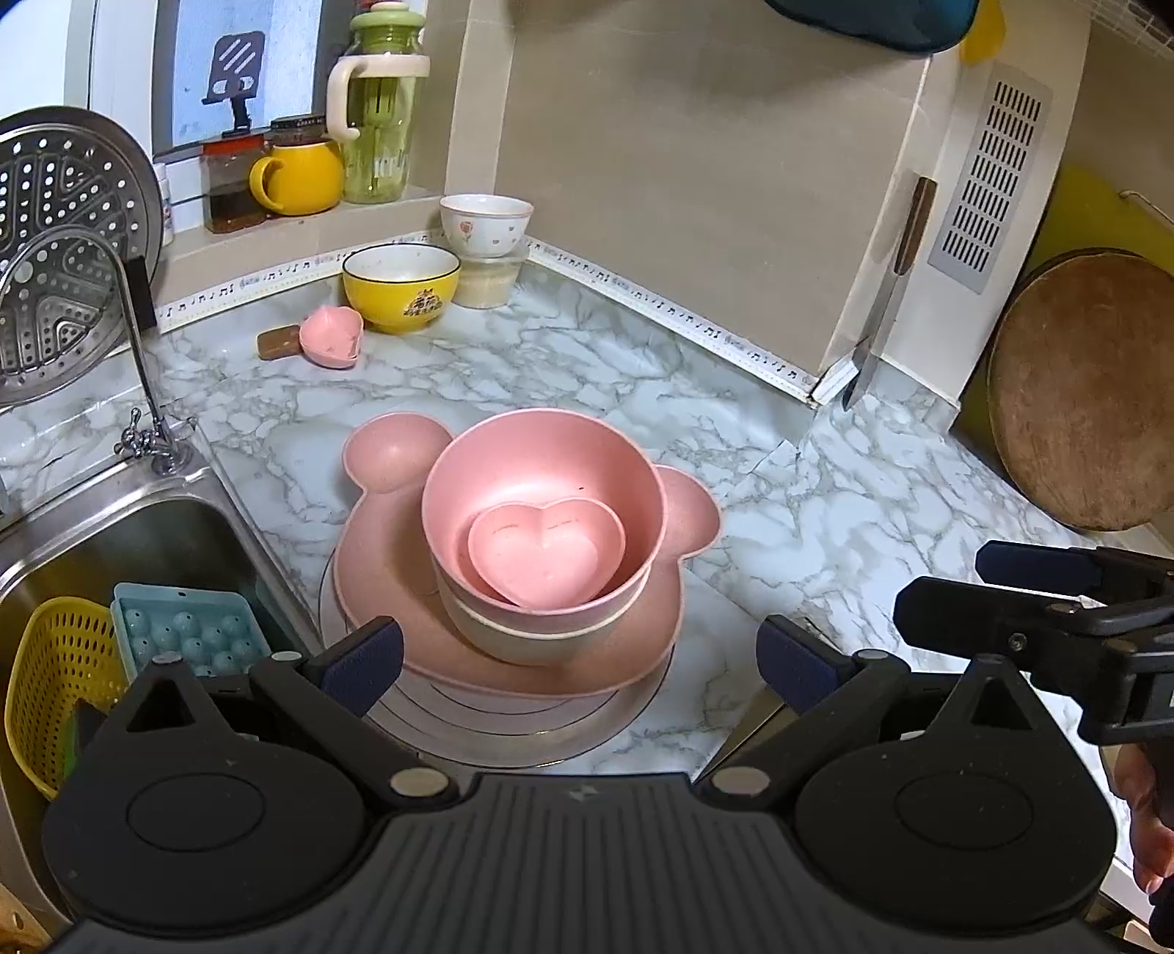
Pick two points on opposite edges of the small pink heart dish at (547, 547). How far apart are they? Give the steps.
Actual size ≈ 7.8 cm
Opposite edges: (471, 561), (625, 548)
Size in pixels = sqrt((625 - 471)^2 + (561 - 548)^2) = 155 px
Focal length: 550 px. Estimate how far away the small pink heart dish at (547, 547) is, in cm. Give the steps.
Distance = focal length * actual size / size in pixels = 550 * 7.8 / 155 = 27.7 cm
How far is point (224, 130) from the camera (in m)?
0.41
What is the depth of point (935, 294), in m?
0.57
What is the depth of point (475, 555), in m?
0.27
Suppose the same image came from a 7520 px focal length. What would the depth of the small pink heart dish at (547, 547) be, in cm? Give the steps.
Distance = focal length * actual size / size in pixels = 7520 * 7.8 / 155 = 378.4 cm
